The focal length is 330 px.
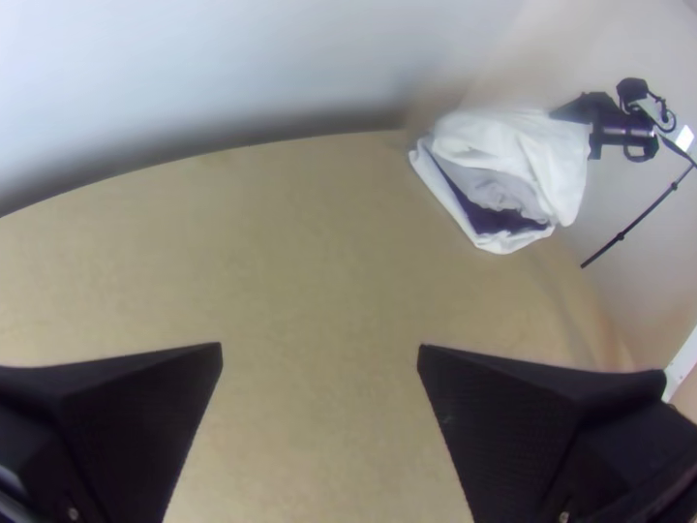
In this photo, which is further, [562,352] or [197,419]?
[562,352]

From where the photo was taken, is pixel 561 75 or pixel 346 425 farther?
pixel 561 75

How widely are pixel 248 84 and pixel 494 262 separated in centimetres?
51.5

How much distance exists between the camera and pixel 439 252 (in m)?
0.435

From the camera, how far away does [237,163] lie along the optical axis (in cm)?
38.6

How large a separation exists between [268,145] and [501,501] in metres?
0.450

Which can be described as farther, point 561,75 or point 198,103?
point 561,75

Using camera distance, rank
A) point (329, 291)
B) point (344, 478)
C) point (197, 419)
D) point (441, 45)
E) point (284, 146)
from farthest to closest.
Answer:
point (441, 45) > point (284, 146) > point (329, 291) > point (344, 478) > point (197, 419)

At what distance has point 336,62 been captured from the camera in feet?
1.951

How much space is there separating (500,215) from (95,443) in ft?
1.716

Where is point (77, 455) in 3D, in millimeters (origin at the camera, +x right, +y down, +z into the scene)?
(-46, 34, 36)

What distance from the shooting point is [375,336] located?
12.82 inches

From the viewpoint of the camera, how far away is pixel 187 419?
7.8cm

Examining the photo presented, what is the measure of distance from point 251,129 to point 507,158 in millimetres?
490

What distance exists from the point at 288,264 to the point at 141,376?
276 mm

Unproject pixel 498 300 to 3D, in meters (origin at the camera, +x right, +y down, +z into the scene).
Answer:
(0.209, 0.053, 0.431)

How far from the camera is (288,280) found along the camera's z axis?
1.063 feet

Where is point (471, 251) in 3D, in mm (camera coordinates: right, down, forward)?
(181, -15, 466)

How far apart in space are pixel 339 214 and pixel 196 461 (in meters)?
0.306

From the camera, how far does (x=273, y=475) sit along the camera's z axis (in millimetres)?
218

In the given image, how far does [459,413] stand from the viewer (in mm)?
81

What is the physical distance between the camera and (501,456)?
62 millimetres

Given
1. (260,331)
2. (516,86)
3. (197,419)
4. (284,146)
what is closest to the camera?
(197,419)
